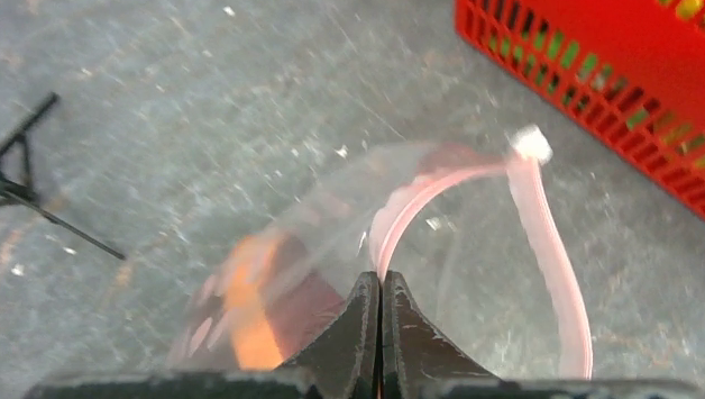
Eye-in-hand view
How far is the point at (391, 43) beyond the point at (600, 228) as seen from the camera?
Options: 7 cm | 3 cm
7 cm
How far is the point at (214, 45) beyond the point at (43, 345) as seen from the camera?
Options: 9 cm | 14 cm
9 cm
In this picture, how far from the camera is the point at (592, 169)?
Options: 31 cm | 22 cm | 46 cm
46 cm
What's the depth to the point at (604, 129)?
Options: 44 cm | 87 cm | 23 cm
44 cm
